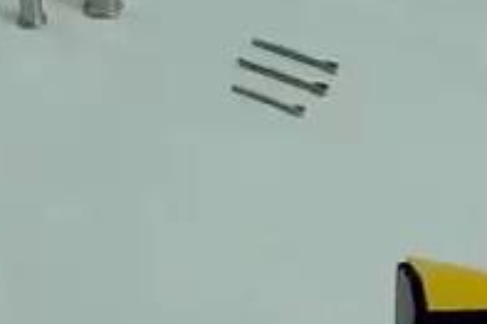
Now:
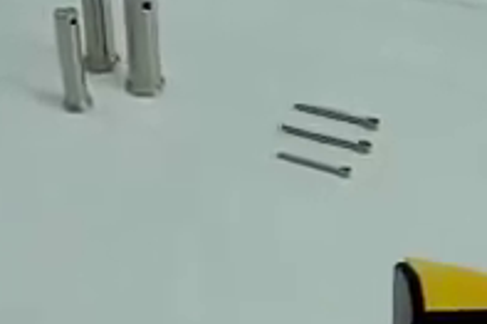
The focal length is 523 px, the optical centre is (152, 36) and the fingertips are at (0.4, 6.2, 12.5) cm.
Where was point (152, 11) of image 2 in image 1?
out of view
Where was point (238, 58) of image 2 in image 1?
out of view
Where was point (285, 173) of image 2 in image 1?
[240, 108]
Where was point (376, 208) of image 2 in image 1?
[334, 154]
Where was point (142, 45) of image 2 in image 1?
out of view
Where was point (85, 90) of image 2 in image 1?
[40, 7]
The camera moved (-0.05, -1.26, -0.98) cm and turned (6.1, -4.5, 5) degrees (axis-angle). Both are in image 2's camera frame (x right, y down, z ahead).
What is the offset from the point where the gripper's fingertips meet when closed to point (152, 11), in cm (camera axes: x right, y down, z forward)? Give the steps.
Match in image 1: out of view, so can't triangulate
Depth by eye ≈ 30.6 cm
Right of the camera = (x − centre x) × depth / focal length = (152 − 152) × 30.6 / 523 = 0.0 cm
Down from the camera = (y − centre y) × depth / focal length = (11 − 36) × 30.6 / 523 = -1.5 cm
Offset = (right, down, depth) − fingertips = (0.0, -1.5, 30.6) − (0.4, 6.2, 12.5) = (-0.4, -7.7, 18.1) cm
Between the fingers? no
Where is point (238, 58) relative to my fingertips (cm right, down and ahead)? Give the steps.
Match in image 1: out of view, so can't triangulate
Depth by eye ≈ 36.3 cm
Right of the camera = (x − centre x) × depth / focal length = (238 − 152) × 36.3 / 523 = 6.0 cm
Down from the camera = (y − centre y) × depth / focal length = (58 − 36) × 36.3 / 523 = 1.5 cm
Offset = (right, down, depth) − fingertips = (6.0, 1.5, 36.3) − (0.4, 6.2, 12.5) = (5.6, -4.7, 23.8) cm
Between the fingers? no
